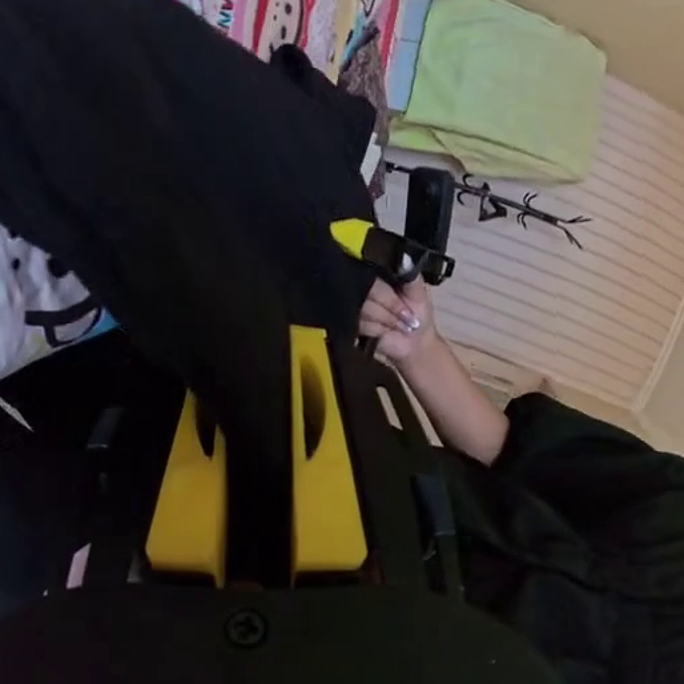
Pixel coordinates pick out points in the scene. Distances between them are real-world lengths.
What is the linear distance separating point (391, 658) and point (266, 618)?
20 mm

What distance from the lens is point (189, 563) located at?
0.186ft

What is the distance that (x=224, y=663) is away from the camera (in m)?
0.039

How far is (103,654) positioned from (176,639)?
0.012 m

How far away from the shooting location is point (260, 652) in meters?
0.042

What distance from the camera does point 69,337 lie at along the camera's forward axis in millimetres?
265

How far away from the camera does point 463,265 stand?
8.206 ft

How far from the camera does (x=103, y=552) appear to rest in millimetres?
54

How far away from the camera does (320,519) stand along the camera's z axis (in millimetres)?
69

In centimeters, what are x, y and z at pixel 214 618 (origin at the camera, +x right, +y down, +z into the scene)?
(-1.7, 4.2, 4.5)

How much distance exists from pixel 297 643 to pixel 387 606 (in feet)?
0.050

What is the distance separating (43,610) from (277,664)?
1.51 inches

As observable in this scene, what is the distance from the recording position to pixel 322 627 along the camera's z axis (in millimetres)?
47

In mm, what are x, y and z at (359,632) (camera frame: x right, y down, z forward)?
(5, 44, 47)
